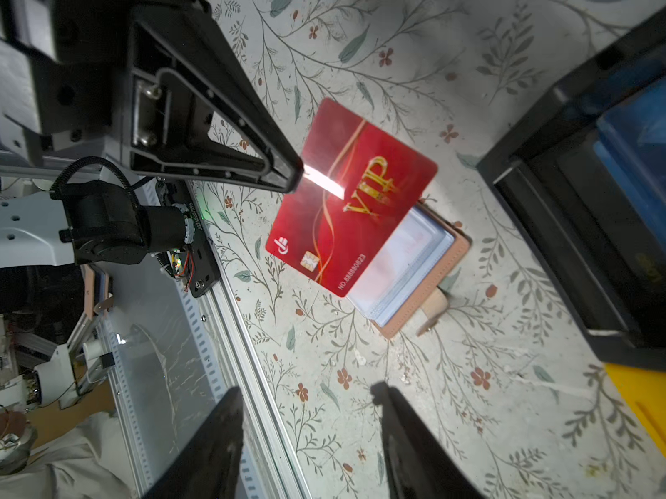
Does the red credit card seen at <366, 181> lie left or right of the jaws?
I'd say right.
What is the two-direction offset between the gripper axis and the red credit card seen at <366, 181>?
Move the gripper 0.8 inches to the right and 2.2 inches up.
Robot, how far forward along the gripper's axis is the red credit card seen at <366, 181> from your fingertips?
It's 2.4 inches.
